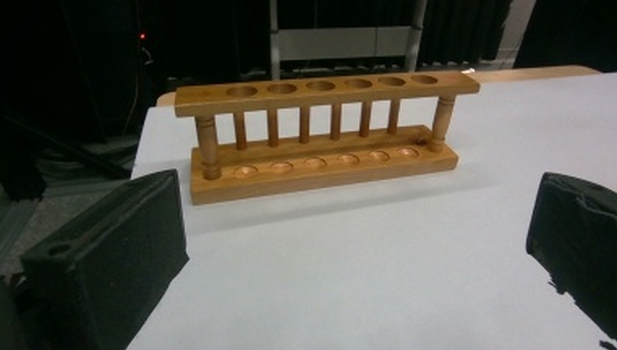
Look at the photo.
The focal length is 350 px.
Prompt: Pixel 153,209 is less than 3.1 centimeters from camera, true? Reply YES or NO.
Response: NO

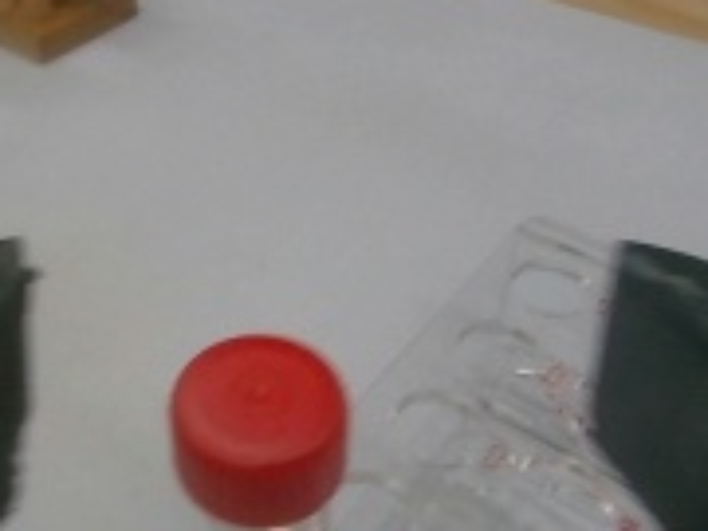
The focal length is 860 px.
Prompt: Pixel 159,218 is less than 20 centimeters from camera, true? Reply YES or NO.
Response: NO

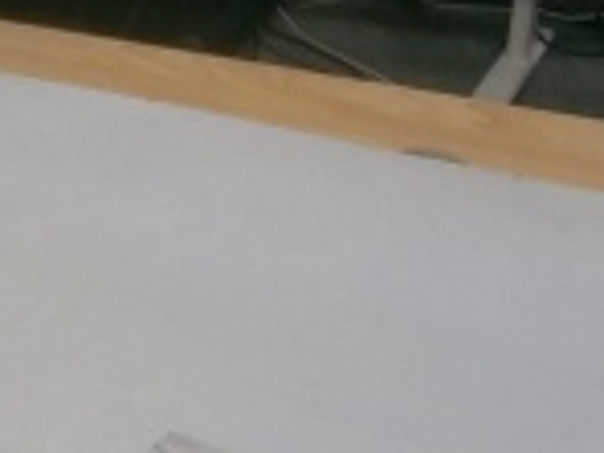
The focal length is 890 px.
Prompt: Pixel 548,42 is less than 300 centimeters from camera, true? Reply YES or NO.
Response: YES

